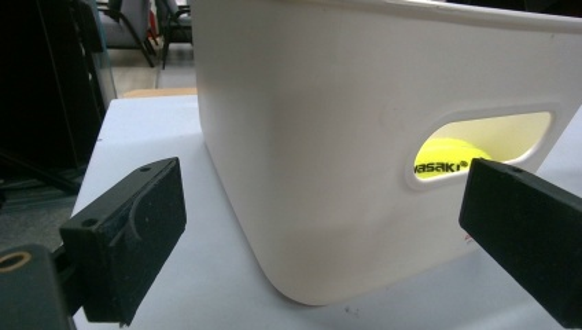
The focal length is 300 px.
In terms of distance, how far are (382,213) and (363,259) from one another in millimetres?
31

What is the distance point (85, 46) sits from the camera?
3.547 ft

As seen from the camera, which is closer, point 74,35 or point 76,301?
point 76,301

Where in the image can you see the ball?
(446,156)

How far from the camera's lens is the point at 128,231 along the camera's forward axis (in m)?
0.068

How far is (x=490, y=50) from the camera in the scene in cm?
11.1

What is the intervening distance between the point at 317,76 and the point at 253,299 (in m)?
0.136

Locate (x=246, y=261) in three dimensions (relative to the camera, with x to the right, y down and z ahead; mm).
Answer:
(-30, 64, 197)

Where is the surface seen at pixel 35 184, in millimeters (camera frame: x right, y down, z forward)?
(-1002, 77, 1155)

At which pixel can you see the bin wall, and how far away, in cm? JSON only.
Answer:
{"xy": [309, 138], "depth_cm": 10.7}

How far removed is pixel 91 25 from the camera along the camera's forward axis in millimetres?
1111

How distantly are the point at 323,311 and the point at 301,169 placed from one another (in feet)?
0.330

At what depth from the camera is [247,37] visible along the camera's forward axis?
12.3cm

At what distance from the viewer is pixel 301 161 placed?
0.374 ft

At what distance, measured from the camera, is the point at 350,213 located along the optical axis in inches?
5.05

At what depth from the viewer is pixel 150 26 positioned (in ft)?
7.789

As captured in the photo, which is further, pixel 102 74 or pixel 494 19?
pixel 102 74

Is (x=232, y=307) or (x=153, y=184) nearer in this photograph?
(x=153, y=184)

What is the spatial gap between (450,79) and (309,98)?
54mm
